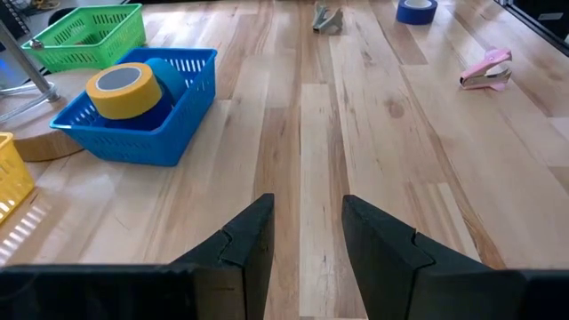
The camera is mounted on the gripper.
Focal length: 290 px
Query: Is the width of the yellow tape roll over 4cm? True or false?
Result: true
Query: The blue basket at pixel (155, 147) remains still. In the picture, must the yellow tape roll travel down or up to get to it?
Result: down
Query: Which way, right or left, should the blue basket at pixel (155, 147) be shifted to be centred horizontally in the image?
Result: right
